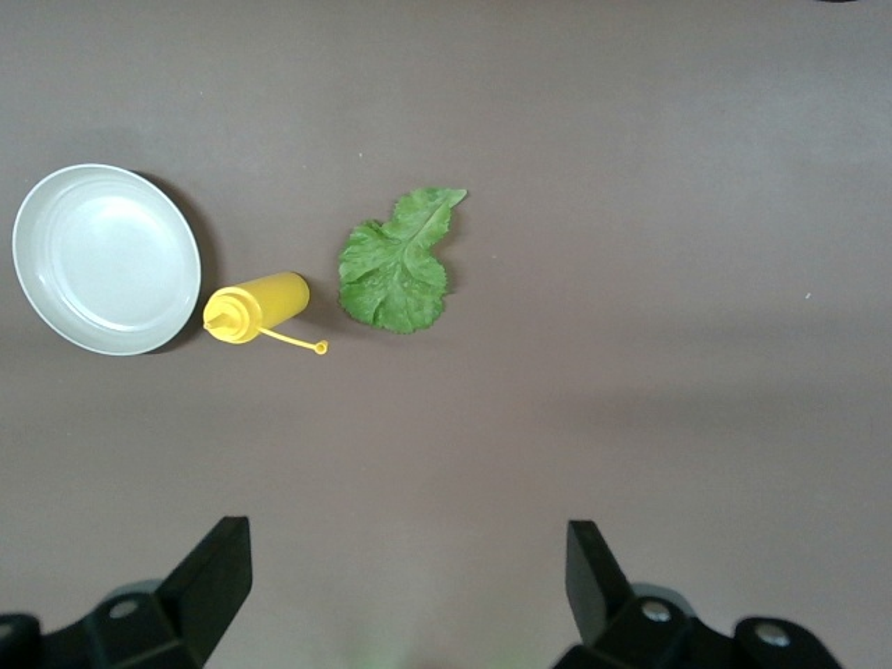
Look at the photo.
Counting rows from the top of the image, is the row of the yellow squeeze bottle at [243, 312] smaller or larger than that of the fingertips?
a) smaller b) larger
a
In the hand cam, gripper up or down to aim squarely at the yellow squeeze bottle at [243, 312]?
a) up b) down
a
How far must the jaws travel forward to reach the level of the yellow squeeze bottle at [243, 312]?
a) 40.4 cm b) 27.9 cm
b
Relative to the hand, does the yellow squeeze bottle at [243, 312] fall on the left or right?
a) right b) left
b
